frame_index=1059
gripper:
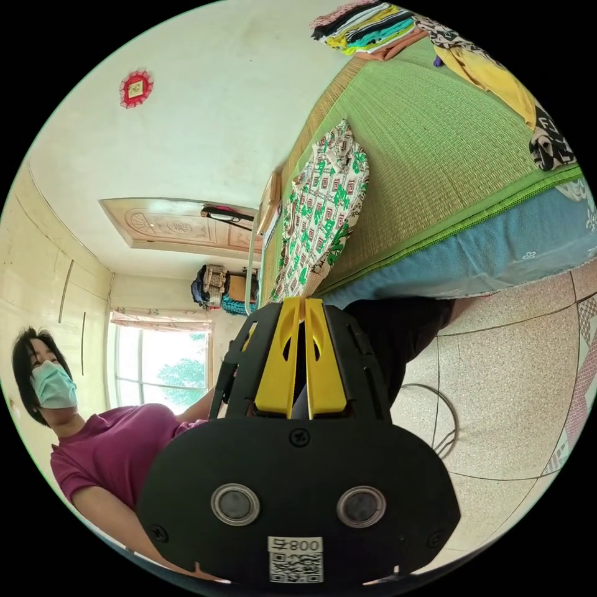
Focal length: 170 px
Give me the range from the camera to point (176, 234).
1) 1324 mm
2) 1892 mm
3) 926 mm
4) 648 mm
2) 1892 mm
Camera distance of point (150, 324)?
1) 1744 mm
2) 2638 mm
2) 2638 mm
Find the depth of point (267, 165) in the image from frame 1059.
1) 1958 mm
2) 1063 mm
2) 1063 mm
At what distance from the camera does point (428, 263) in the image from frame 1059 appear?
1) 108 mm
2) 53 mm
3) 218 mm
3) 218 mm
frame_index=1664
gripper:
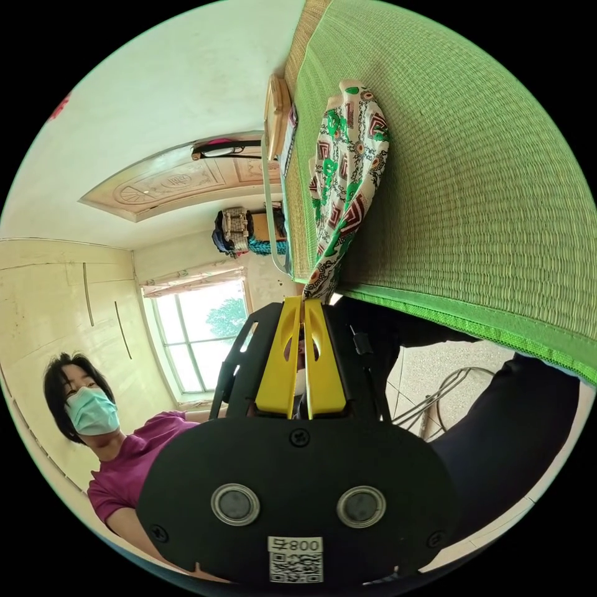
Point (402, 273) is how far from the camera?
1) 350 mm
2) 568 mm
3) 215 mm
3) 215 mm
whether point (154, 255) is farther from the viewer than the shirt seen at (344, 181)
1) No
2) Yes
2) Yes
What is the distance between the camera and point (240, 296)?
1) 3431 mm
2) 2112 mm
1) 3431 mm
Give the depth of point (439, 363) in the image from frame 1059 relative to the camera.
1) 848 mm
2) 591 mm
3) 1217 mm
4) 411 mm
2) 591 mm
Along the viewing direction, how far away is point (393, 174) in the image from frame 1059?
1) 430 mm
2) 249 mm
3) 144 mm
2) 249 mm
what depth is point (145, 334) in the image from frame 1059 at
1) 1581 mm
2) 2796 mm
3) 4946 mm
2) 2796 mm
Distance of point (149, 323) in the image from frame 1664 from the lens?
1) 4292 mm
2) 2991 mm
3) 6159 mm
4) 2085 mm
2) 2991 mm
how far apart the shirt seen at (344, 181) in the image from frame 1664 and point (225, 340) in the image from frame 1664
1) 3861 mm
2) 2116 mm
1) 3861 mm
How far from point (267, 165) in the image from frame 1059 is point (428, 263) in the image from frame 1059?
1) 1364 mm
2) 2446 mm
1) 1364 mm
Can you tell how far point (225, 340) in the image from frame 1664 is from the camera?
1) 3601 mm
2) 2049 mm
1) 3601 mm
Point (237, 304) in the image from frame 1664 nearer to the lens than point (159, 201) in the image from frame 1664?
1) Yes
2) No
2) No
